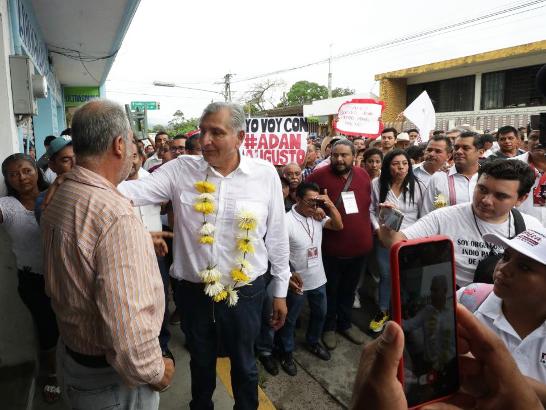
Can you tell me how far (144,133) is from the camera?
7429 mm

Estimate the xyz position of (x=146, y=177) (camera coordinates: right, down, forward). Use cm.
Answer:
(-81, -17, 231)

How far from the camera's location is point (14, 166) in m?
2.55

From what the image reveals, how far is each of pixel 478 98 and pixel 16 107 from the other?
1570 cm

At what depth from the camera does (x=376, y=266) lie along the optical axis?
458 centimetres

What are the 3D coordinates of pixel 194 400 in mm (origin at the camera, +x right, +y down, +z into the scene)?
(-515, 1276, 2383)

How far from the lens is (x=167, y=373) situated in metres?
1.58

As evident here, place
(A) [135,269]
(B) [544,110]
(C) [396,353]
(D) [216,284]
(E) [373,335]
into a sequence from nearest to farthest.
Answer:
(C) [396,353] < (A) [135,269] < (D) [216,284] < (E) [373,335] < (B) [544,110]

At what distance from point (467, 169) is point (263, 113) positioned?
33.3m

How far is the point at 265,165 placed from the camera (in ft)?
7.84

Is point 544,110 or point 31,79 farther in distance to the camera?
point 544,110

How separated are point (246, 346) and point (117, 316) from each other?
1.17 meters

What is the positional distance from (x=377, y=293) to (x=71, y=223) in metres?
4.15

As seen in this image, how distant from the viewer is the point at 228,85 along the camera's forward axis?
31.1 meters

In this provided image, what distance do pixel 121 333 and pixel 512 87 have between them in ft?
53.2

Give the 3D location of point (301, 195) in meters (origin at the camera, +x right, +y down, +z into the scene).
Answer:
(0.26, -0.09, 3.48)

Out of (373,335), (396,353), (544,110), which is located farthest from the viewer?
(544,110)

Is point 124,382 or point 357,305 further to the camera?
point 357,305

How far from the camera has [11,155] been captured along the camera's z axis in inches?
102

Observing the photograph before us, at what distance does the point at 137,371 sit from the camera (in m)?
1.38

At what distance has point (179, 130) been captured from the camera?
4024 cm

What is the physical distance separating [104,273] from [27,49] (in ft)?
13.7

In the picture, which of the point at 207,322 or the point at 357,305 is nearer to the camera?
the point at 207,322
